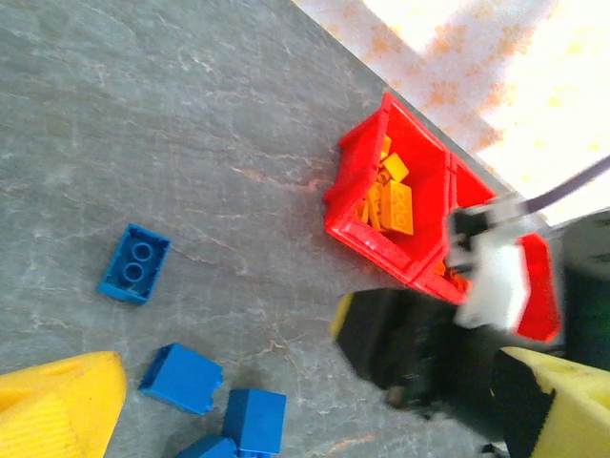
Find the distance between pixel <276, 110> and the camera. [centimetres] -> 42.8
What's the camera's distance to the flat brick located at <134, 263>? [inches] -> 10.1
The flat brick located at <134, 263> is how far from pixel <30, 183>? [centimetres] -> 9.1
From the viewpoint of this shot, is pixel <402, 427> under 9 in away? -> no
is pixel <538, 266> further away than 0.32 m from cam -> yes
